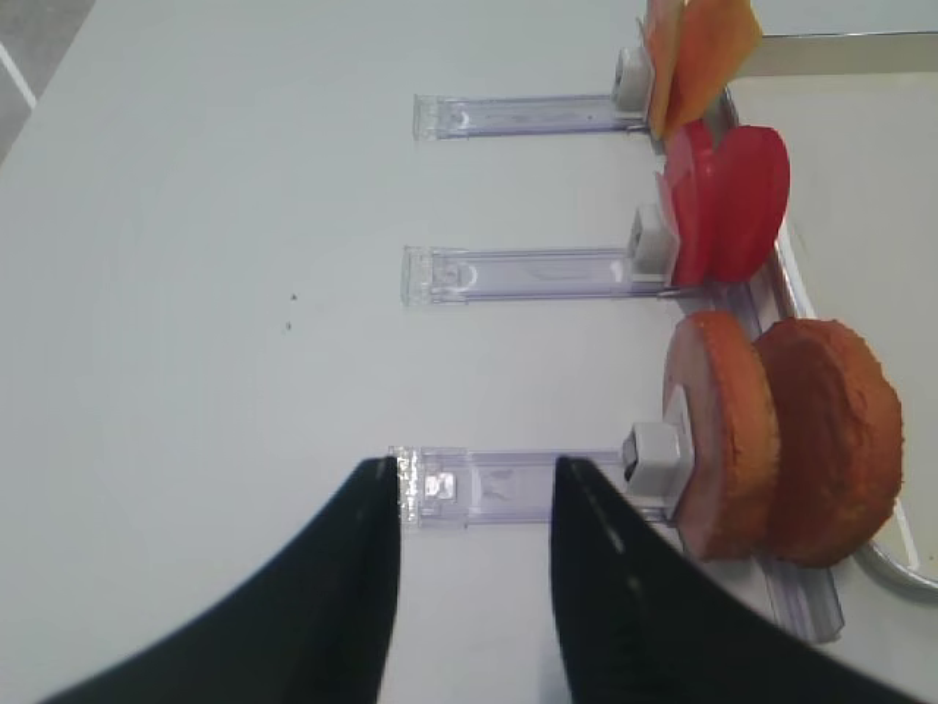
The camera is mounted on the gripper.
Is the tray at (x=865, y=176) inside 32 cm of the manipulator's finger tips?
no
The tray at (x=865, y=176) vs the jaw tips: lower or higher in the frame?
higher
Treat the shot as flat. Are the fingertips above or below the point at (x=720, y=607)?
above
